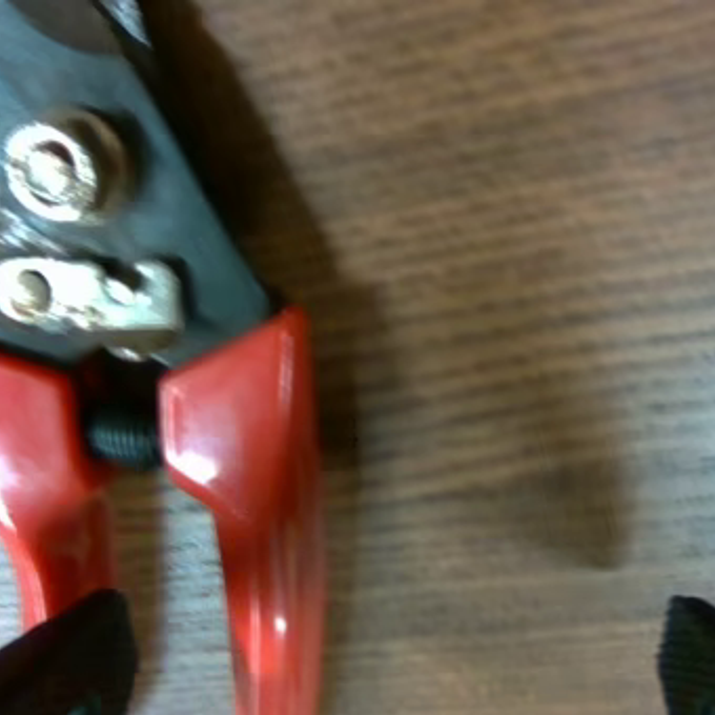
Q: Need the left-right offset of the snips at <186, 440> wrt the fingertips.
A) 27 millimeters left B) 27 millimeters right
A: A
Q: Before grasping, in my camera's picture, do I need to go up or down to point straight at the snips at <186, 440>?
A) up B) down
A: A
